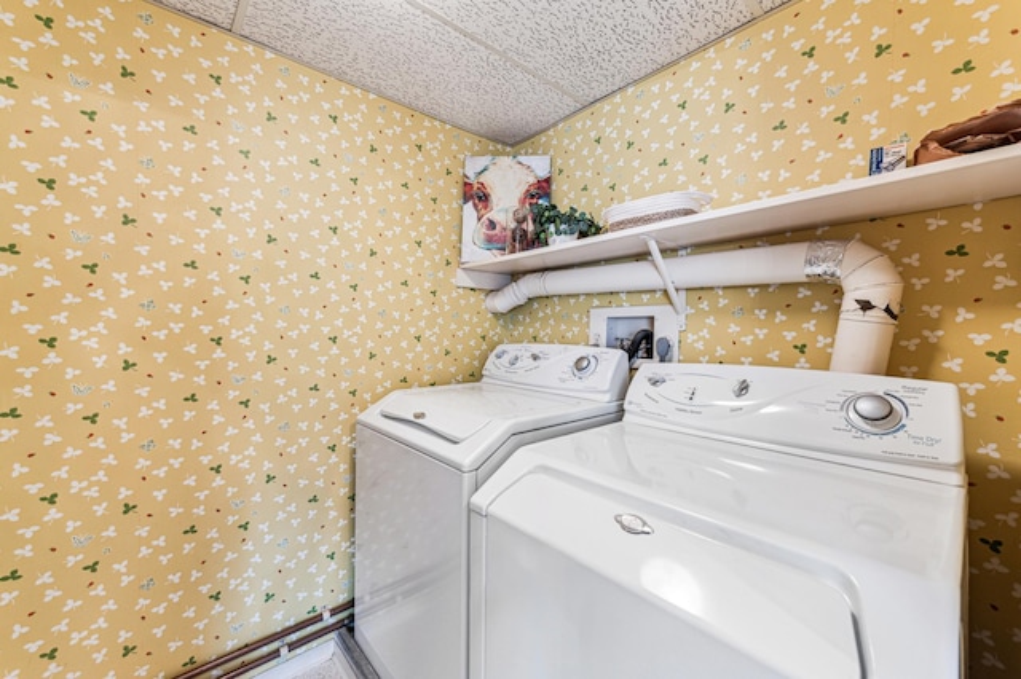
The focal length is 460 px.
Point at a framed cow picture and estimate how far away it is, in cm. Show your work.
Pixel: (501, 204)
Opposite edges: (474, 260), (522, 156)
Apparent size = √((522 − 474)² + (260 − 156)²) = 115 px
True size ≈ 37.1 cm
Distance from the camera = focal length × true size / apparent size = 460 × 37.1 / 115 = 148.4 cm
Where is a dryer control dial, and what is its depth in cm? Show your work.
Pixel: (873, 413)
Opposite edges: (844, 407), (903, 418)
Apparent size = √((903 − 844)² + (418 − 407)²) = 60 px
True size ≈ 9.5 cm
Distance from the camera = focal length × true size / apparent size = 460 × 9.5 / 60 = 72.8 cm
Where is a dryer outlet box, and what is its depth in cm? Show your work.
Pixel: (632, 324)
Opposite edges: (589, 325), (678, 333)
Apparent size = √((678 − 589)² + (333 − 325)²) = 89 px
True size ≈ 24.3 cm
Distance from the camera = focal length × true size / apparent size = 460 × 24.3 / 89 = 125.6 cm
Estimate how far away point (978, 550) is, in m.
0.769
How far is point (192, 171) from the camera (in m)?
1.037
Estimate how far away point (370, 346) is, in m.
1.318
